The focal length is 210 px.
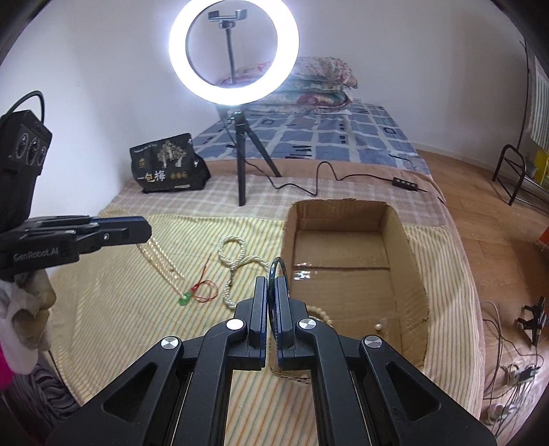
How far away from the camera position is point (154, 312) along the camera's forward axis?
0.930 ft

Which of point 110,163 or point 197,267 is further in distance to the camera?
point 110,163

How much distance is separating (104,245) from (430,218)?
511 millimetres

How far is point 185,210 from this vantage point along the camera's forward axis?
1.516ft

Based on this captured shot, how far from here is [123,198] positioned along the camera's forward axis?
56.3 centimetres

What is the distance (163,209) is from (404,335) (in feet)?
1.80

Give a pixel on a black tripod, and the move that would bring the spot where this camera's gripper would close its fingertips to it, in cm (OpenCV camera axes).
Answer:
[240, 154], offset (-6.3, -19.2, 29.6)

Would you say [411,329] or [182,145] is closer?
[411,329]

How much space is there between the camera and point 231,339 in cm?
7.0

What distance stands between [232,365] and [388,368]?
5.6cm

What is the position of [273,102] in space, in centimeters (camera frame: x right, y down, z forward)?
(1.8, -67.4, 99.4)

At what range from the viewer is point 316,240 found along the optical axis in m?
0.34

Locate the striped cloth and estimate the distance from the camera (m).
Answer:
[129, 287], 0.321 m

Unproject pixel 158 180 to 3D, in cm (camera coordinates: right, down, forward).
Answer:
(-31.4, -13.2, 52.2)

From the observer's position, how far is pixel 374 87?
1113 mm

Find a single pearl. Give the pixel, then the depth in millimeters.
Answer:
[378, 327], 222 millimeters

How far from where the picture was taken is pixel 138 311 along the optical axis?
286 millimetres

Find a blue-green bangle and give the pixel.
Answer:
(277, 266)

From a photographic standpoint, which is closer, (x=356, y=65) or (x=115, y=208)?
(x=115, y=208)

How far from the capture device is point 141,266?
0.36 metres

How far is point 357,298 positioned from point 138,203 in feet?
1.93

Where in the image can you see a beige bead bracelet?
[321, 314]
